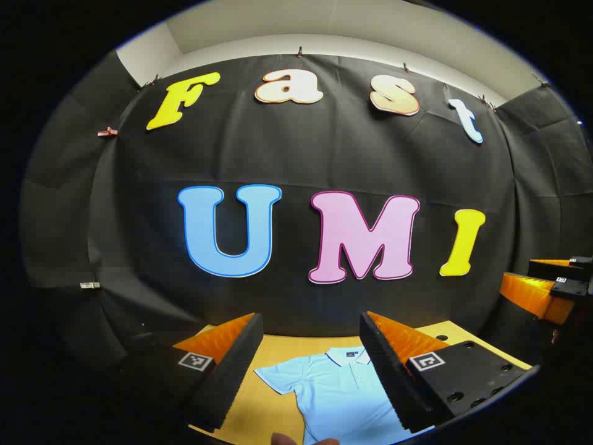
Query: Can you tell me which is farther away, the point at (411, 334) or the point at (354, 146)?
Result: point at (354, 146)
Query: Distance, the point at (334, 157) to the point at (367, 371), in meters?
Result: 0.777
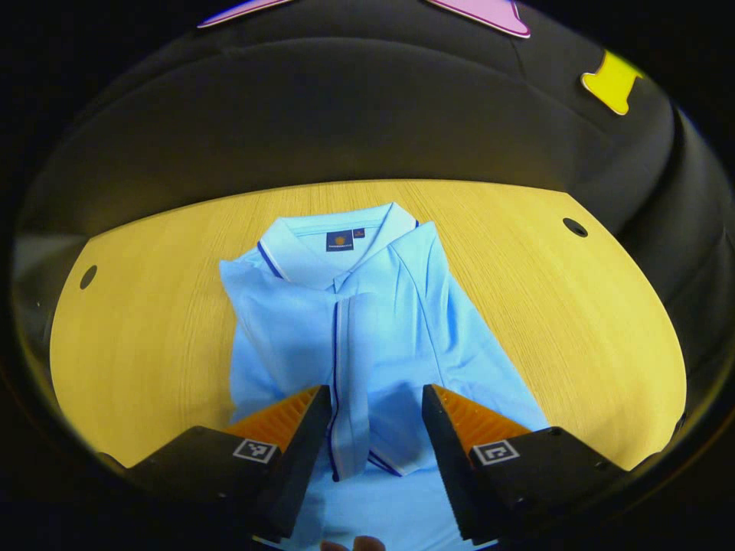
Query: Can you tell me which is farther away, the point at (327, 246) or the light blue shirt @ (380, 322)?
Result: point at (327, 246)
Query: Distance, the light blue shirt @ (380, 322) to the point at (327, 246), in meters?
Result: 0.108
